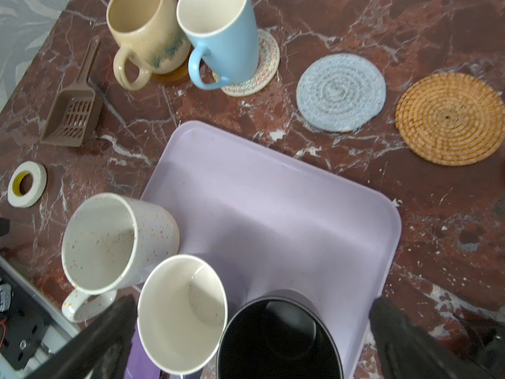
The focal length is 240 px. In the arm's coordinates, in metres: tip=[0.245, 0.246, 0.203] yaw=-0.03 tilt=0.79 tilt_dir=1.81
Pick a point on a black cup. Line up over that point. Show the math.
Black cup: pixel (277, 344)
Spot straight below the gripper: (291, 268)
Offset right in the image ~ -0.017 m
Offset up in the image ~ -0.070 m
Image right, in the arm's axes = (cos(yaw), sin(yaw)) = (cos(-0.03), sin(-0.03)) = (1.000, -0.030)
Image up, in the arm's axes = (-sin(yaw), cos(yaw)) = (0.030, 1.000)
Move = offset right * image right + offset up * image up = -0.017 * (1.000, -0.030) + (-0.070) * (0.030, 1.000) = (-0.019, -0.069) m
Target = tip + move = (0.245, 0.246) + (-0.019, -0.069) = (0.226, 0.177) m
Length of the move = sqrt((-0.019)**2 + (-0.069)**2) = 0.072 m
Lined up to begin with (within 0.02 m)? 0.072 >= 0.02, so no
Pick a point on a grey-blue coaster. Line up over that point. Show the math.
Grey-blue coaster: pixel (340, 91)
Spot straight below the gripper: (291, 268)
Offset right in the image ~ 0.076 m
Offset up in the image ~ 0.202 m
Image right, in the arm's axes = (cos(yaw), sin(yaw)) = (cos(-0.03), sin(-0.03)) = (1.000, -0.030)
Image up, in the arm's axes = (-sin(yaw), cos(yaw)) = (0.030, 1.000)
Move = offset right * image right + offset up * image up = 0.076 * (1.000, -0.030) + 0.202 * (0.030, 1.000) = (0.082, 0.200) m
Target = tip + move = (0.245, 0.246) + (0.082, 0.200) = (0.327, 0.446) m
Length of the move = sqrt(0.082**2 + 0.200**2) = 0.216 m
Lined up to begin with (within 0.02 m)? 0.216 >= 0.02, so no
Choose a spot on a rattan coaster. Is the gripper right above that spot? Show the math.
Rattan coaster: pixel (450, 110)
Spot straight below the gripper: (291, 268)
Offset right in the image ~ 0.190 m
Offset up in the image ~ 0.161 m
Image right, in the arm's axes = (cos(yaw), sin(yaw)) = (cos(-0.03), sin(-0.03)) = (1.000, -0.030)
Image up, in the arm's axes = (-sin(yaw), cos(yaw)) = (0.030, 1.000)
Move = offset right * image right + offset up * image up = 0.190 * (1.000, -0.030) + 0.161 * (0.030, 1.000) = (0.195, 0.155) m
Target = tip + move = (0.245, 0.246) + (0.195, 0.155) = (0.440, 0.401) m
Length of the move = sqrt(0.195**2 + 0.155**2) = 0.249 m
Lined up (within 0.02 m)? 0.249 >= 0.02, so no
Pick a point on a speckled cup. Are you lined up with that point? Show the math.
Speckled cup: pixel (122, 232)
Spot straight below the gripper: (291, 268)
Offset right in the image ~ -0.216 m
Offset up in the image ~ 0.042 m
Image right, in the arm's axes = (cos(yaw), sin(yaw)) = (cos(-0.03), sin(-0.03)) = (1.000, -0.030)
Image up, in the arm's axes = (-sin(yaw), cos(yaw)) = (0.030, 1.000)
Move = offset right * image right + offset up * image up = -0.216 * (1.000, -0.030) + 0.042 * (0.030, 1.000) = (-0.215, 0.048) m
Target = tip + move = (0.245, 0.246) + (-0.215, 0.048) = (0.030, 0.294) m
Length of the move = sqrt((-0.215)**2 + 0.048**2) = 0.220 m
Lined up (within 0.02 m)? 0.220 >= 0.02, so no
